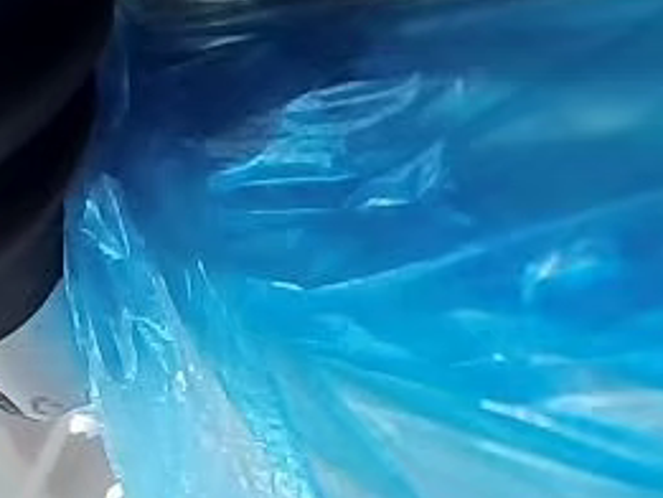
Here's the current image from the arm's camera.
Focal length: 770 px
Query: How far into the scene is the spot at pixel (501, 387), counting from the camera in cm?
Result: 7.0cm
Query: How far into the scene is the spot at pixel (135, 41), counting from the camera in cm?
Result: 8.2cm
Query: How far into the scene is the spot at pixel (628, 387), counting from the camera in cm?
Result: 6.8cm
